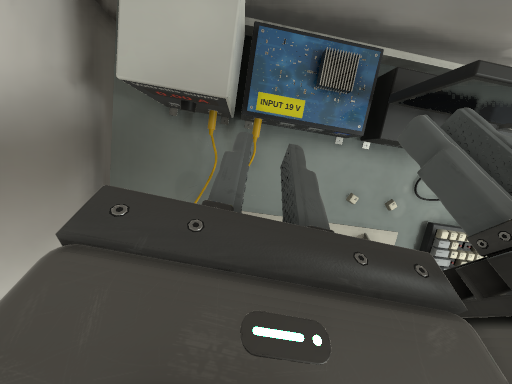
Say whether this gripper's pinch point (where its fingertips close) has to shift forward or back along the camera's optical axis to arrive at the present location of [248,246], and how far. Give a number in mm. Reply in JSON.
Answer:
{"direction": "back", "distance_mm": 91}

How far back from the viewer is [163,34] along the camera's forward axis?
0.221 m

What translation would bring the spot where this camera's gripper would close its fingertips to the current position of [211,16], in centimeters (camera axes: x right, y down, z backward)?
(-5.4, -15.3, -7.1)

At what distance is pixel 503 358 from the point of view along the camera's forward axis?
3.31 inches

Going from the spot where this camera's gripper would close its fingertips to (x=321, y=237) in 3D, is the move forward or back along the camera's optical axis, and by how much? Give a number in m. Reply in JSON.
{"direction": "back", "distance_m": 0.082}

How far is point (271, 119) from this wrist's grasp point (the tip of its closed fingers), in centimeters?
20.2

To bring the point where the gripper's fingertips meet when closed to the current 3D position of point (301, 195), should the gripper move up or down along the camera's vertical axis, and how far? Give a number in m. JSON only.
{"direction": "down", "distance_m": 0.030}

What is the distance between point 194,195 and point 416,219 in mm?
453

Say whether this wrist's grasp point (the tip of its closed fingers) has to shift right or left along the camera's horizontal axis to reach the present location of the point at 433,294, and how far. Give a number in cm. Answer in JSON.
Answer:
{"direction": "right", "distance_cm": 4.3}

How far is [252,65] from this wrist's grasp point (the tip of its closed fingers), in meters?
0.230

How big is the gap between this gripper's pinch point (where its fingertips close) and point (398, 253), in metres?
0.101

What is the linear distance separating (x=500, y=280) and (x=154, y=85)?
0.986 feet

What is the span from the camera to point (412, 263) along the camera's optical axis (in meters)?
0.069

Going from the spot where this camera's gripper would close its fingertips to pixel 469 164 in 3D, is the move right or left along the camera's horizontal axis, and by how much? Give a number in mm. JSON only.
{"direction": "right", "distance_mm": 105}

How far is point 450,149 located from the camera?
0.392 feet

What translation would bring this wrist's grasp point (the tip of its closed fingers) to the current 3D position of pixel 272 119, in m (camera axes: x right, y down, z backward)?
(0.018, -0.084, -0.183)

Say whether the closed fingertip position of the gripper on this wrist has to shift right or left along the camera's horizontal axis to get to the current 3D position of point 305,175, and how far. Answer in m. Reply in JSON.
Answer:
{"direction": "right", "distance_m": 0.019}

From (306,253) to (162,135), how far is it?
38.6cm

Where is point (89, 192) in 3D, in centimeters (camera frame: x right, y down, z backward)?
(-30.4, 0.1, -39.1)

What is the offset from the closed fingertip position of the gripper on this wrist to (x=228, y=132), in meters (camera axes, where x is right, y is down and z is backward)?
(-0.058, -0.079, -0.238)
